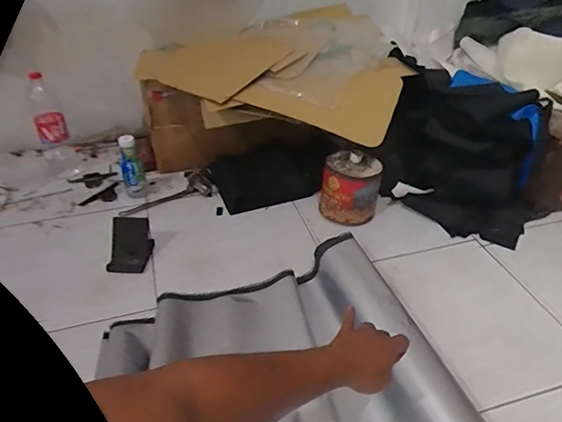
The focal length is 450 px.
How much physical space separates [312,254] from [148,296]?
1.231ft

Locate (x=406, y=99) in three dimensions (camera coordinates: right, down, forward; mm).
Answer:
(319, -282, 1148)

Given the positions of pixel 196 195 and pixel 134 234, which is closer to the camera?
pixel 134 234

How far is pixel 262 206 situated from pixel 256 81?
1.069 ft

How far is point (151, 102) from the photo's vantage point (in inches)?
45.74

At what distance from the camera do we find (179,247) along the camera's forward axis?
3.588ft

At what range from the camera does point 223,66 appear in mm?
1258

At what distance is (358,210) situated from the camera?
1144 millimetres

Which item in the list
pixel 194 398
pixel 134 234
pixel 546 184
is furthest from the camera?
pixel 546 184

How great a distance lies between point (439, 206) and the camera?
120.1cm

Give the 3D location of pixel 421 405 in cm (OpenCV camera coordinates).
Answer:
(22.1, 30.6, 70.8)

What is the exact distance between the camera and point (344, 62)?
1.22 m

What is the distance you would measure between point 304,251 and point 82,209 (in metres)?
0.59

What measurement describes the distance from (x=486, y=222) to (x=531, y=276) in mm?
175

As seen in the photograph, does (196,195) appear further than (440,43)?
No

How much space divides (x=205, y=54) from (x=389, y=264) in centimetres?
72.5

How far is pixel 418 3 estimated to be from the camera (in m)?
1.53

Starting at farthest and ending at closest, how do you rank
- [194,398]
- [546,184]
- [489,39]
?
[489,39], [546,184], [194,398]

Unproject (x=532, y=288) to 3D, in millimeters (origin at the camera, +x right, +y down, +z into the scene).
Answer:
(553, 170, 991)

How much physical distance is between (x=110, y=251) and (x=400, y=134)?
0.77 m

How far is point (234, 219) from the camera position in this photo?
1.19 m

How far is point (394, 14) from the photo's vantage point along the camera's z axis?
1529mm

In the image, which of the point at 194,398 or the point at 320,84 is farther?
the point at 320,84
